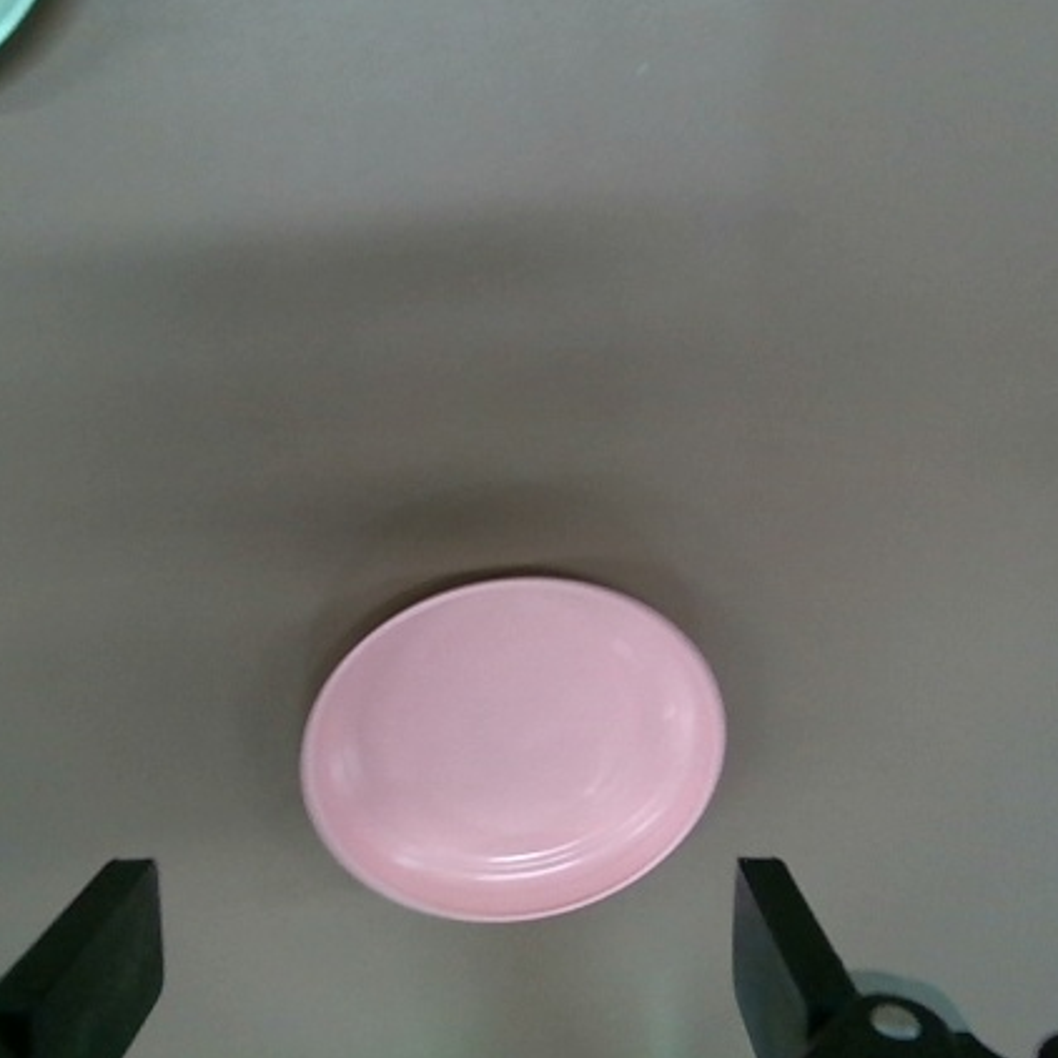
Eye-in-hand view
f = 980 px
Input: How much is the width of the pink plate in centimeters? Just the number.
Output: 19.7
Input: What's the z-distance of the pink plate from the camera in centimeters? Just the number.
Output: 47.6
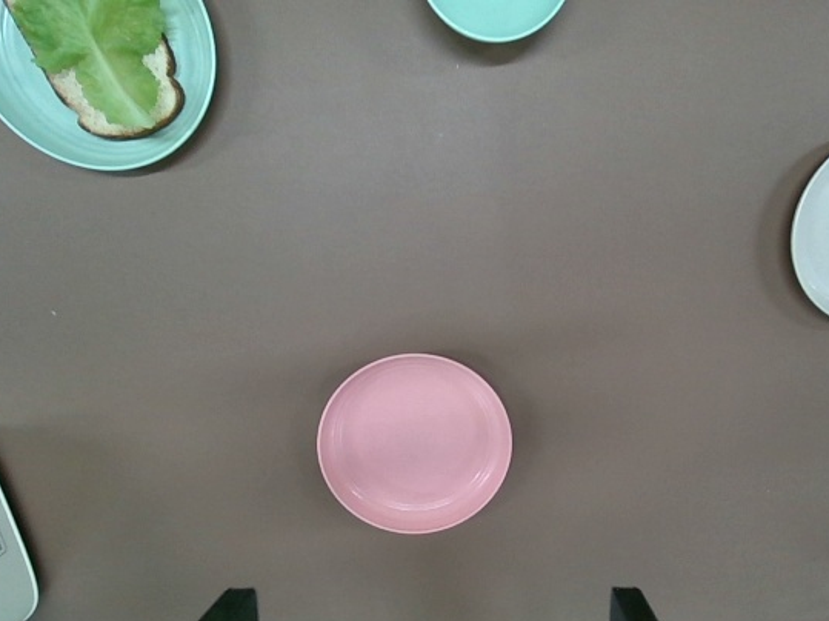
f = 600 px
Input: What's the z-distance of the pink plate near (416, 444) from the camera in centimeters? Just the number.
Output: 63.0
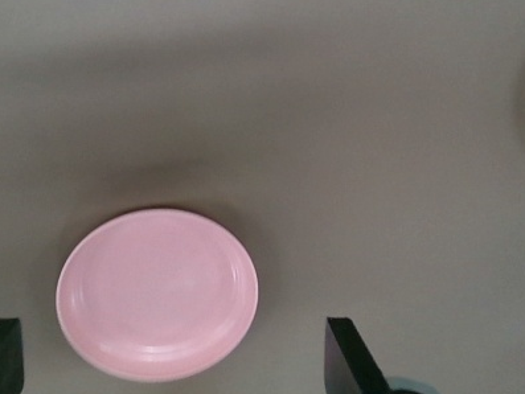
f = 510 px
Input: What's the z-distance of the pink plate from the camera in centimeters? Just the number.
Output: 52.3
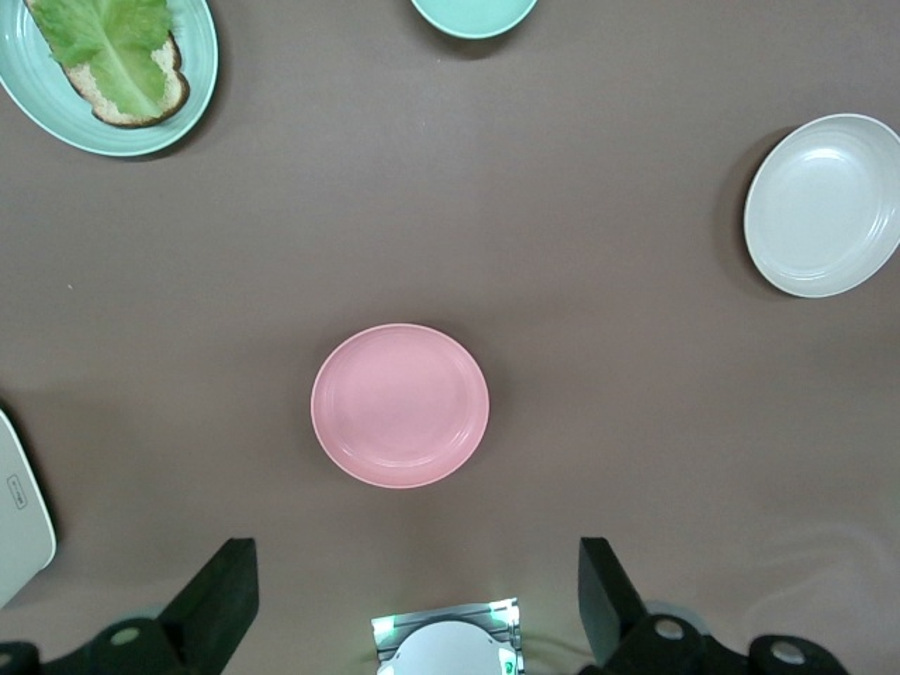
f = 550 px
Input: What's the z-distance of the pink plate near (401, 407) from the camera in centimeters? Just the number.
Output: 63.0
